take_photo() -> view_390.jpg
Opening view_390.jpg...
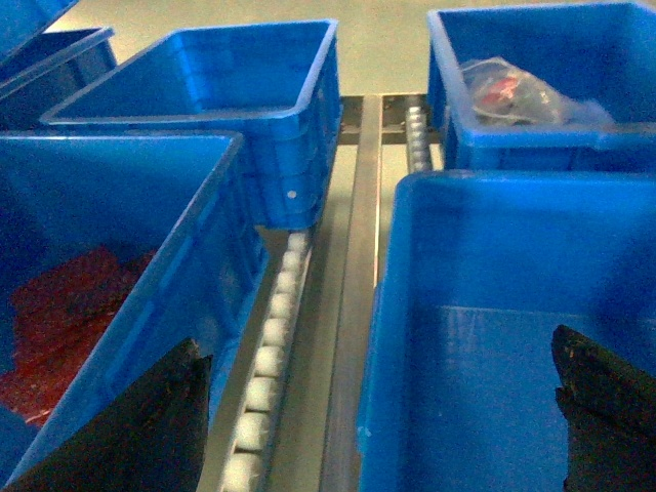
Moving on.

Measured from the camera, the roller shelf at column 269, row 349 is 42.1 cm away.
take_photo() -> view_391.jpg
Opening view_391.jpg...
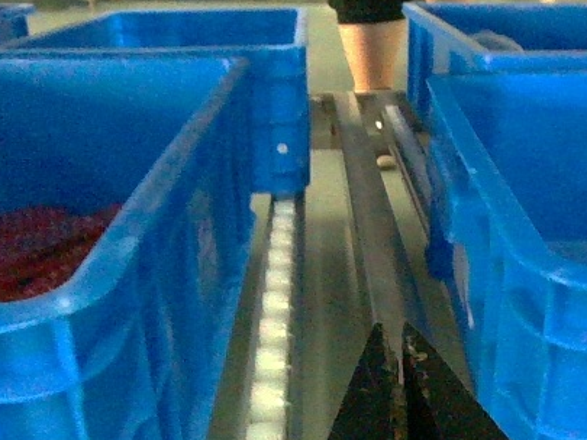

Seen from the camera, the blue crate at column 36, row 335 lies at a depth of 17.6 cm.
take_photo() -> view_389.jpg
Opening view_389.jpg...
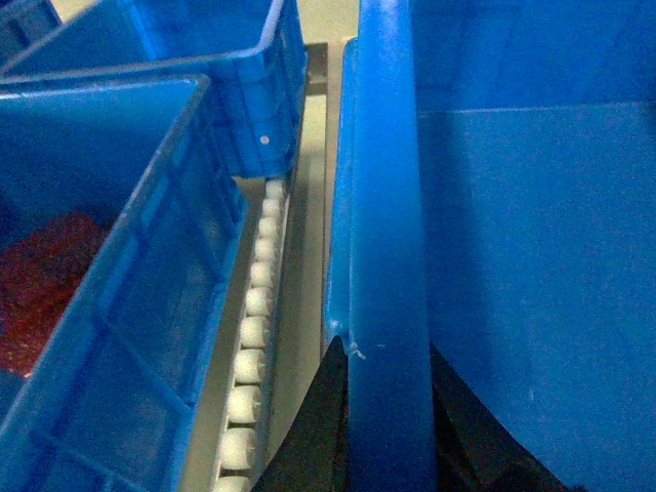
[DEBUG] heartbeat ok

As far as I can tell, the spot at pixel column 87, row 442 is 21.2 cm from the camera.
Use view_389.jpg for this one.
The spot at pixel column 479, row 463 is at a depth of 6.4 cm.
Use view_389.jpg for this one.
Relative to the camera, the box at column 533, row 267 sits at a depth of 25.8 cm.
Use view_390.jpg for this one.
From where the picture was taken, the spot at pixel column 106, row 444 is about 6.5 cm away.
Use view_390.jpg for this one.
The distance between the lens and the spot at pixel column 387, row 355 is 21.4 cm.
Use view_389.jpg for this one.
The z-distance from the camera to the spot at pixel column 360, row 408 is 7.1 cm.
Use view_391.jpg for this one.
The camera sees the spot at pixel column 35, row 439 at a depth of 19.4 cm.
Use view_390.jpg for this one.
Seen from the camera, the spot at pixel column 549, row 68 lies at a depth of 75.3 cm.
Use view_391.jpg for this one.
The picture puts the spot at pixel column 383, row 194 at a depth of 60.8 cm.
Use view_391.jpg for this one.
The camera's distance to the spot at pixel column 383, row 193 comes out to 61.1 cm.
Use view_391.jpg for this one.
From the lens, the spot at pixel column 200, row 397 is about 33.8 cm away.
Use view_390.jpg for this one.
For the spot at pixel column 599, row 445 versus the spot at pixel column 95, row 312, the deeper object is the spot at pixel column 95, row 312.
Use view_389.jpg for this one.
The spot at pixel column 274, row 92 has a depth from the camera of 47.5 cm.
